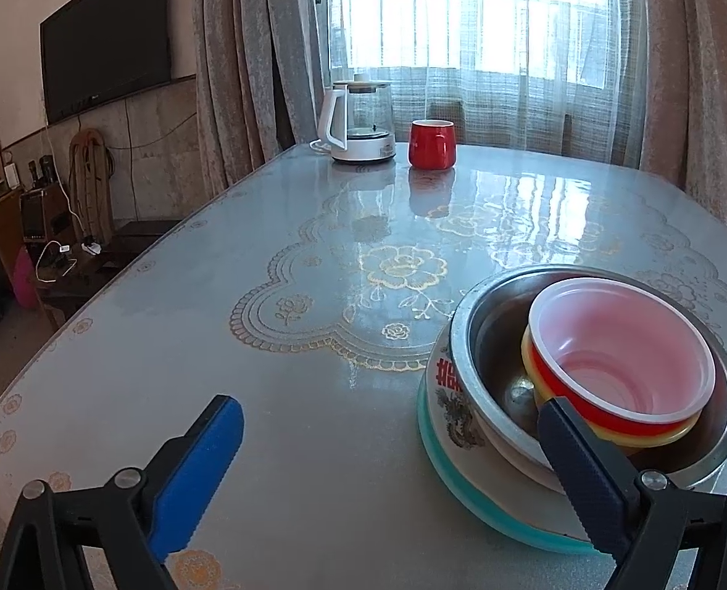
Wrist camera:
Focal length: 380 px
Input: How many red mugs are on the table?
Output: There is one red mug on the table.
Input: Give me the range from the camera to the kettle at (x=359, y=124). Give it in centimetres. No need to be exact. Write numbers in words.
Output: sixty-nine centimetres
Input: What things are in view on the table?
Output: Kettle, mug, stacked bowls, metal basin, plates
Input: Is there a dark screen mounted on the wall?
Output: Yes, at the upper left.
